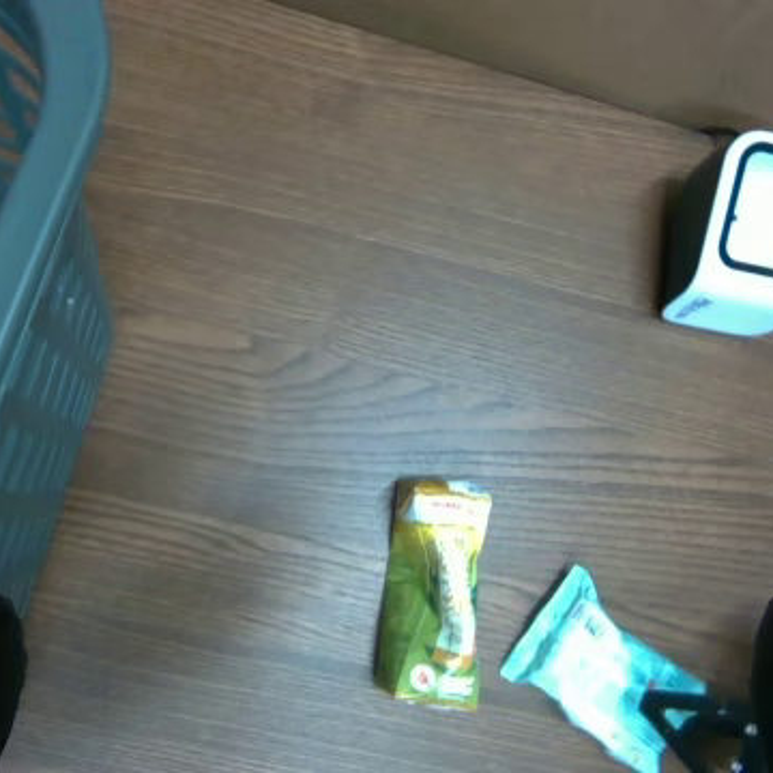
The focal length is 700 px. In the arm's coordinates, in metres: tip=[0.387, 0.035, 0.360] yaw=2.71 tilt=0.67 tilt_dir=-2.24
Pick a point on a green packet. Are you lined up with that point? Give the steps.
Green packet: pixel (576, 655)
Spot straight below the gripper: (270, 549)
Error right in the picture ≈ 0.199 m
Error up in the picture ≈ -0.067 m
Picture right, in the arm's axes = (cos(yaw), sin(yaw)) = (cos(2.71), sin(2.71)) = (-0.908, 0.418)
Picture up, in the arm's axes = (-sin(yaw), cos(yaw)) = (-0.418, -0.908)
Move = error right × picture right + error up × picture up = 0.199 × (-0.908, 0.418) + (-0.067) × (-0.418, -0.908) = (-0.153, 0.144) m
New position = tip + move = (0.387, 0.035) + (-0.153, 0.144) = (0.234, 0.179) m
Distance to move = √((-0.153)² + 0.144²) = 0.210 m
Lined up (within 0.02 m)? 0.210 ≥ 0.02, so no
